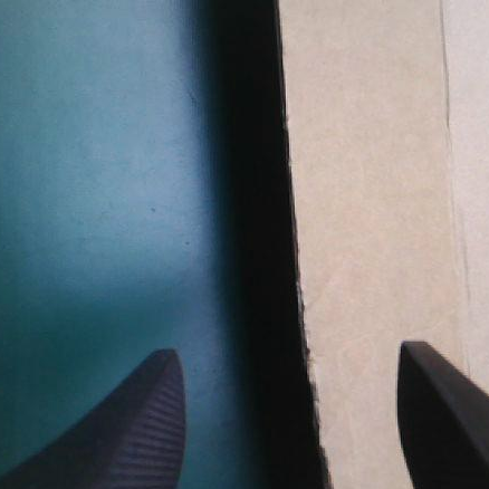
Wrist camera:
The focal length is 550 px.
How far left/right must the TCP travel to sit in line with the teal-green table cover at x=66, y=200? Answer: Left: 67mm.
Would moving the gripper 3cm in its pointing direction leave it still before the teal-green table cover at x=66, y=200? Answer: Yes.
